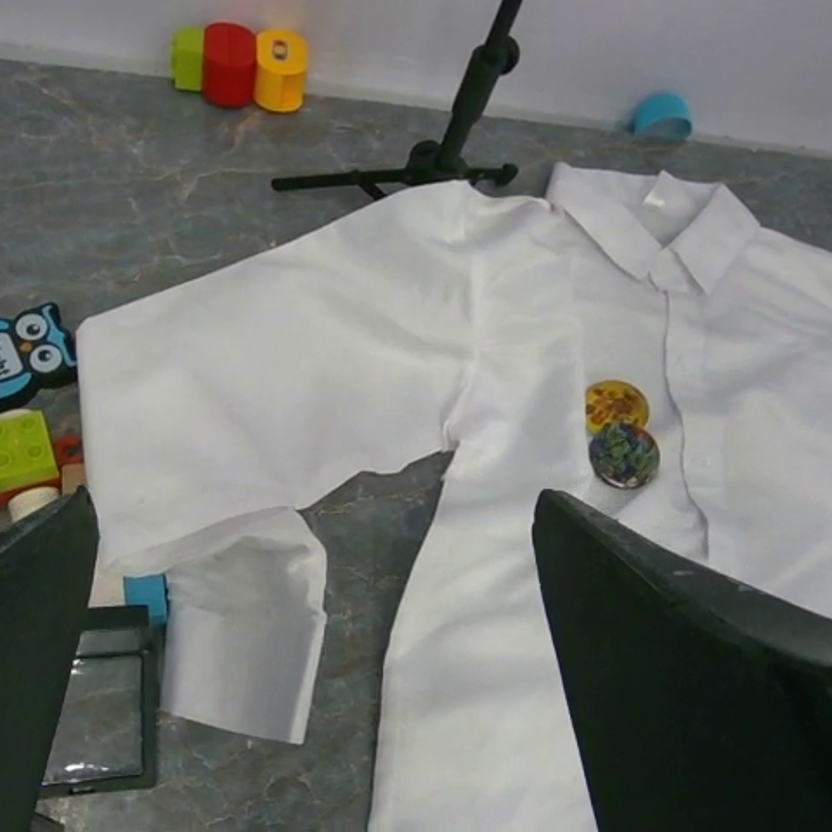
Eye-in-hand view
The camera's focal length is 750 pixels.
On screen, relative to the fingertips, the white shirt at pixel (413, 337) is higher.
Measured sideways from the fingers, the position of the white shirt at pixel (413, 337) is 6.1 cm right.
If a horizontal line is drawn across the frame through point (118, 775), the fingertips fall above it.
